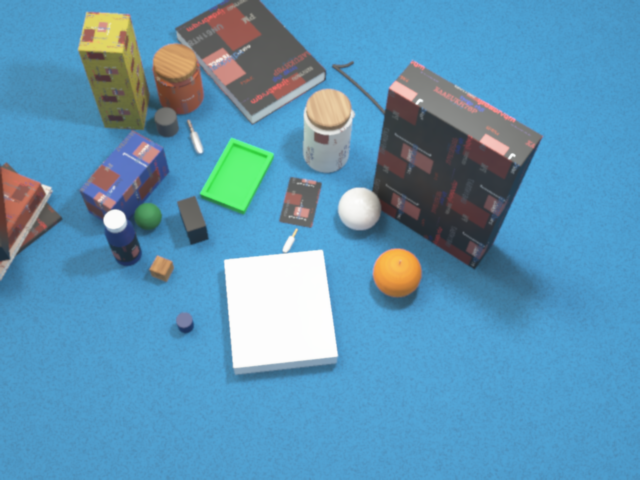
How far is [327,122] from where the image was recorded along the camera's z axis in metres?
1.310

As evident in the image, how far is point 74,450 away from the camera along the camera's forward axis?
47.81 inches

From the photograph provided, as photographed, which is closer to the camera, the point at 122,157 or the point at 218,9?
the point at 122,157

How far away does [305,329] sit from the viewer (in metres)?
1.271

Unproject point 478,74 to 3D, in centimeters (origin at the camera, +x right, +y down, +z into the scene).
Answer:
(28.0, -29.2, 152.9)

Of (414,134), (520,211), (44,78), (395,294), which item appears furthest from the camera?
(44,78)

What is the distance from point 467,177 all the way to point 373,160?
29.5 centimetres

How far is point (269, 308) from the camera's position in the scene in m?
1.284

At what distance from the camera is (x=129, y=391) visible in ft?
4.116

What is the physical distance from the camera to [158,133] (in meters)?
1.456

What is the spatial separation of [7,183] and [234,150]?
14.20 inches

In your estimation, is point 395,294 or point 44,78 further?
point 44,78

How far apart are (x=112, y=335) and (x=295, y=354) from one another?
0.278 metres

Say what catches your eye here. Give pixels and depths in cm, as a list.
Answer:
- ball (148, 216): 133.9 cm
- block (193, 220): 133.0 cm

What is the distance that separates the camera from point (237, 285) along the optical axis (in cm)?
130.0

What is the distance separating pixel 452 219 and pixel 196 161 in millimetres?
439

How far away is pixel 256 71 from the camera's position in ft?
4.871

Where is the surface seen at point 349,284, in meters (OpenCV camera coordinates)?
(0.046, 0.069, 1.340)
